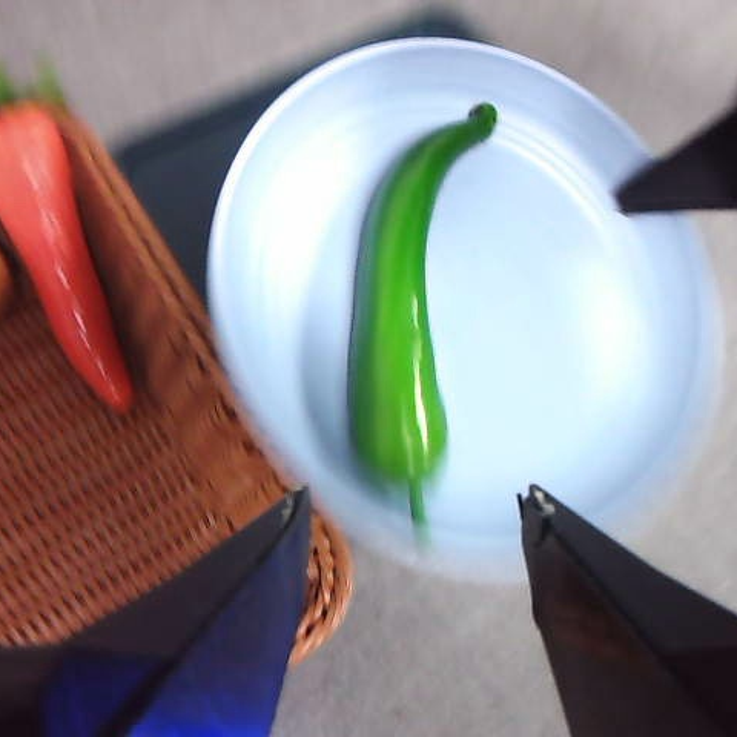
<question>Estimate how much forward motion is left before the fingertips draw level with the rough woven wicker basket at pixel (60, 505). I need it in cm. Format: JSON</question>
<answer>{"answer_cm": 16.6}</answer>
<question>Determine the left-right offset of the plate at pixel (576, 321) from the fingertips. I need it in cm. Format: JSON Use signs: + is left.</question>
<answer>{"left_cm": -6.5}</answer>
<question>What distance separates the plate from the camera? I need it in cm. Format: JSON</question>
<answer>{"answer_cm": 28.6}</answer>
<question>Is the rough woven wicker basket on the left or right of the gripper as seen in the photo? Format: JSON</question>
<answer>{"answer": "left"}</answer>
